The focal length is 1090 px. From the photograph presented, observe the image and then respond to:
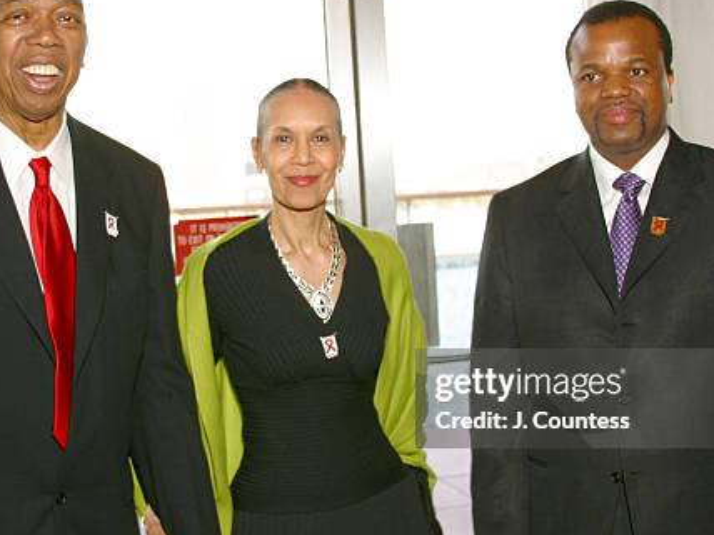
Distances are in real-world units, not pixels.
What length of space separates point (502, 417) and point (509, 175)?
2379mm

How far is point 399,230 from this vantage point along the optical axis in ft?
14.3

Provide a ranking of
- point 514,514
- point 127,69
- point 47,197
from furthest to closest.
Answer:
point 127,69 > point 514,514 > point 47,197

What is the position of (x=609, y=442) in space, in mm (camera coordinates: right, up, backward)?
(508, -352, -2195)

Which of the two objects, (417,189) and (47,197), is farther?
(417,189)

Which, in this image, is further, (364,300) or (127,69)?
(127,69)

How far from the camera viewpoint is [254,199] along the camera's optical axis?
4204mm

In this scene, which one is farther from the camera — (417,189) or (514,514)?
(417,189)

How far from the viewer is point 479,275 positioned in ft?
7.76

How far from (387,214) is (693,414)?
2250 millimetres

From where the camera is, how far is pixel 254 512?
245cm

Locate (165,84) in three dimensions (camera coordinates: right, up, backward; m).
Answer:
(-0.73, 0.70, -4.12)

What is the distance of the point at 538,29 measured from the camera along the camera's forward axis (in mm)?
4509

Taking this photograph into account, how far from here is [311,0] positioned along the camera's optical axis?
13.8ft

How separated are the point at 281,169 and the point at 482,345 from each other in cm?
63

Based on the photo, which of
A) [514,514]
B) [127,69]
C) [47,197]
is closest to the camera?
[47,197]

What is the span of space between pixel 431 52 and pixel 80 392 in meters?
2.83

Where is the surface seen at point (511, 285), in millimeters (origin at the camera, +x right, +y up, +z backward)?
(325, -39, -2298)

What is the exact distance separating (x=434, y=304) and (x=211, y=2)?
1.48 m

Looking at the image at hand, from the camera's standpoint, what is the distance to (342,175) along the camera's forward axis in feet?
14.0

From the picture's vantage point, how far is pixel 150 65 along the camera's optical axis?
4104 mm

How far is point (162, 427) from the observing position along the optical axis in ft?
6.73

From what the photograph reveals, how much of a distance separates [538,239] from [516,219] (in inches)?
3.0
